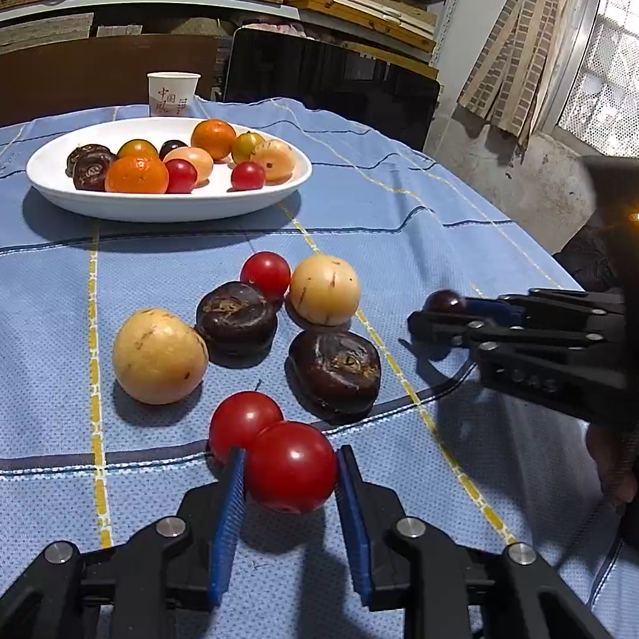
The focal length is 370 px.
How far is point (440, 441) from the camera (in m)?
0.174
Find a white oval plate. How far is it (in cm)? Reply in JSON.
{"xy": [173, 206], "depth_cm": 20.8}
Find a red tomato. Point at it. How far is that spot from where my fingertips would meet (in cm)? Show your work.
Where the fingertips would meet: pixel (288, 463), depth: about 13.1 cm
Red tomato: pixel (265, 274), depth: about 19.5 cm
Ahead = object depth - fingertip depth = 19.5 - 13.1 = 6.4 cm
Right of the fingertips: about -1.2 cm
Down from the fingertips: about -8.4 cm
Straight-line distance = sqrt(ahead^2 + right^2 + down^2) = sqrt(6.4^2 + (-1.2)^2 + (-8.4)^2) = 10.6 cm
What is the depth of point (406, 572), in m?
0.065
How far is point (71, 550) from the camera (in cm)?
6.3
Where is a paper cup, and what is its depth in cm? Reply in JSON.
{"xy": [172, 93], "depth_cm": 36.9}
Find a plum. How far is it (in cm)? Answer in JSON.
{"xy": [443, 301], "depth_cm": 21.0}
